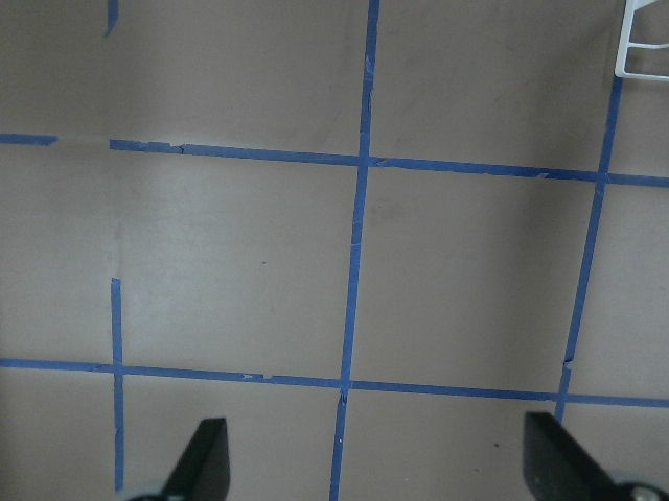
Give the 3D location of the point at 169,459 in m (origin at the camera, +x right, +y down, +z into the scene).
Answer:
(-0.188, 0.236, 0.547)

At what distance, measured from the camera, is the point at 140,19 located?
17.88 inches

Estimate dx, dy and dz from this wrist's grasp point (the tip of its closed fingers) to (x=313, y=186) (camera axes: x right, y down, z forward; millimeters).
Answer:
(-35, -122, 325)

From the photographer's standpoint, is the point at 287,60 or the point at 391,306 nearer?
the point at 287,60

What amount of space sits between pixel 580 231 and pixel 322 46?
0.315 metres

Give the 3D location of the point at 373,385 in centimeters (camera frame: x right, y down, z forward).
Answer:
(4.0, 14.7, 52.8)

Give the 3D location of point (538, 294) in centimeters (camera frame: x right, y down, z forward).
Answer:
(21.1, 4.6, 50.7)

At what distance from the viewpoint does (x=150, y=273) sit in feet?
1.654

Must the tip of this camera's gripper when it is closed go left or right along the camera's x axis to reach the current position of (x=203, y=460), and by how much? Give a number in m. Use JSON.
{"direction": "left", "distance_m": 0.045}

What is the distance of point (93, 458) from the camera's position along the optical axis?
548 mm

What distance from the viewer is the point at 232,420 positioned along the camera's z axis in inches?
21.13

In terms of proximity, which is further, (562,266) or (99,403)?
(99,403)

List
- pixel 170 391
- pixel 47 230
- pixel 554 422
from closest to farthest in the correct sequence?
pixel 554 422 → pixel 47 230 → pixel 170 391

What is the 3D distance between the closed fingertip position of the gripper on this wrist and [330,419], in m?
0.398

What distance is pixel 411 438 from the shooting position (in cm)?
54.1

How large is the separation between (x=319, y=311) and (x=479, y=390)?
0.195 metres

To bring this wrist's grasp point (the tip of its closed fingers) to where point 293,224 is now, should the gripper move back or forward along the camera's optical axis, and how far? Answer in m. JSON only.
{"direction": "forward", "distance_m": 0.333}

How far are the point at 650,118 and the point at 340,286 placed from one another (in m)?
0.346

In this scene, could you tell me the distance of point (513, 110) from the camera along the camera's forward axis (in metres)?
0.469

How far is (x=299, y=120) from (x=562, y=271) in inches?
12.17

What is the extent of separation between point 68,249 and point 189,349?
0.161 metres

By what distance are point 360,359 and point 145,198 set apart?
27.7 cm

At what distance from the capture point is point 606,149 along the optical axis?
476mm

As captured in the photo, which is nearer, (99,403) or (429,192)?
(429,192)

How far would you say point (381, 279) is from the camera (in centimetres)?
50.4

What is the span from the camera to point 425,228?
1.618 ft

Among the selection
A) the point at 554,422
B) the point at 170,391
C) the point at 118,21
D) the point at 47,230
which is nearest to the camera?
the point at 554,422
